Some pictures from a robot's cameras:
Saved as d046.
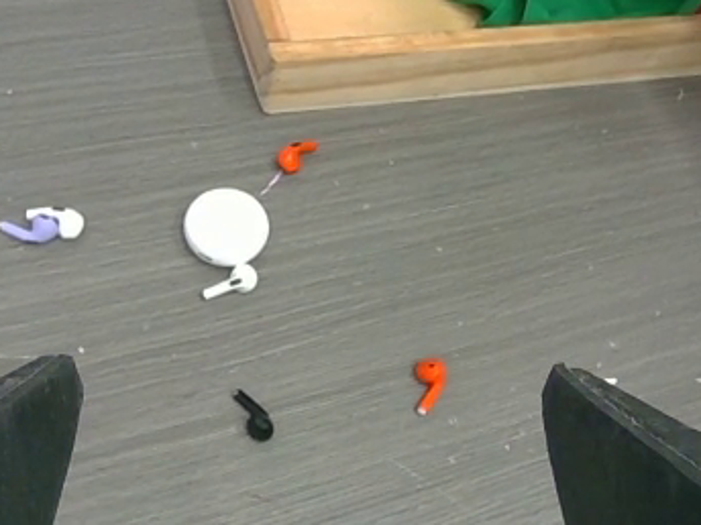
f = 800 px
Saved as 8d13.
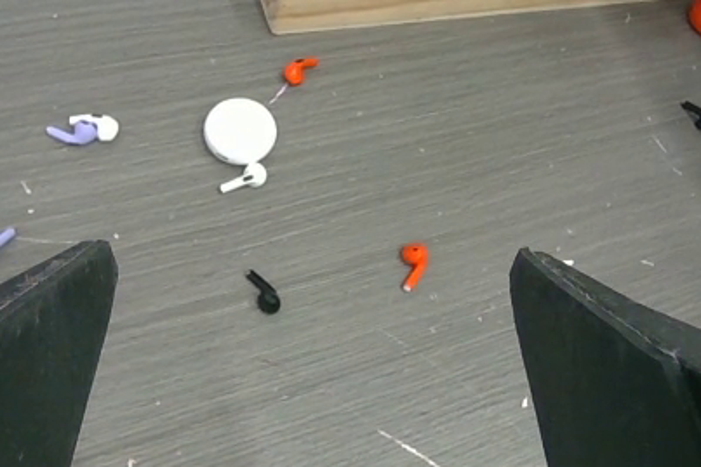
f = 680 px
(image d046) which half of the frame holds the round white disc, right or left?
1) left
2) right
1) left

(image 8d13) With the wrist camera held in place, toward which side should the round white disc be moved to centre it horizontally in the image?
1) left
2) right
2) right

